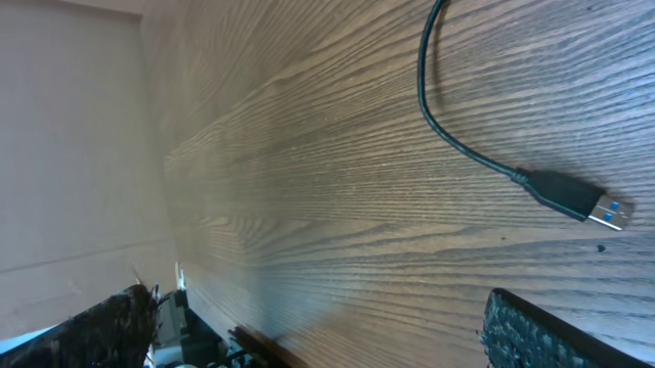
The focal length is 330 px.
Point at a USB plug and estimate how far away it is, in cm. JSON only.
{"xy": [574, 197], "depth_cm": 15.3}
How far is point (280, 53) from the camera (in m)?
0.353
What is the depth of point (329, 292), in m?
0.347
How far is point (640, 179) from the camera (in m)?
0.140
